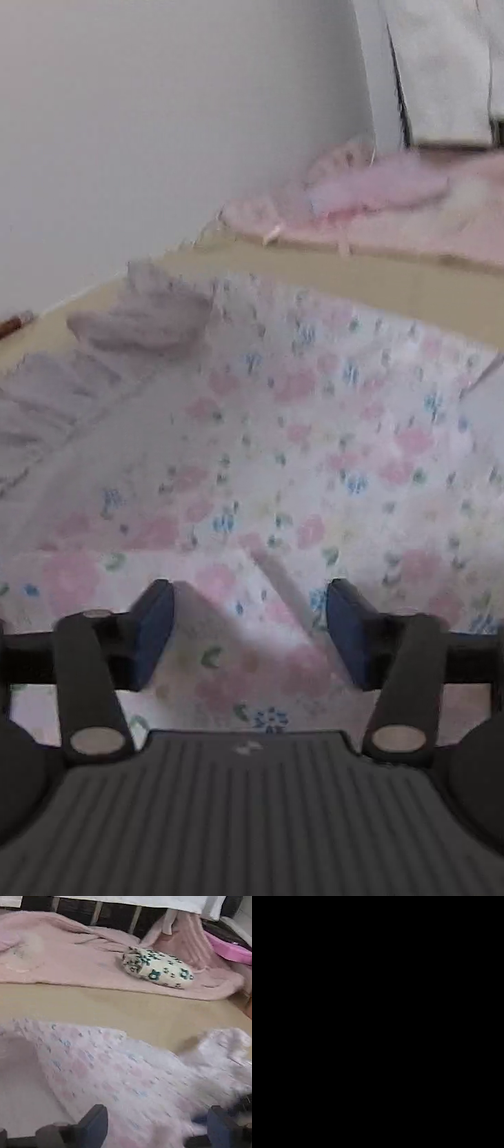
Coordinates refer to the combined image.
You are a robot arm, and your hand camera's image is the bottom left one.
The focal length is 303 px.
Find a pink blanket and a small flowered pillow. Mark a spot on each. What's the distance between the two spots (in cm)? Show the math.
Pink blanket: pixel (78, 955), depth ≈ 66.9 cm
Small flowered pillow: pixel (158, 968), depth ≈ 67.5 cm
Offset in the image plane ≈ 18.9 cm
Depth offset = 67.5 - 66.9 = 0.6 cm
Total distance = sqrt(offset in the image plane^2 + depth offset^2) = sqrt(18.9^2 + 0.6^2) = 18.9 cm
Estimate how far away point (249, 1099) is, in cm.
33.3
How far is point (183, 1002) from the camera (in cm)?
70.5
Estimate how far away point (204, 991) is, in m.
0.78
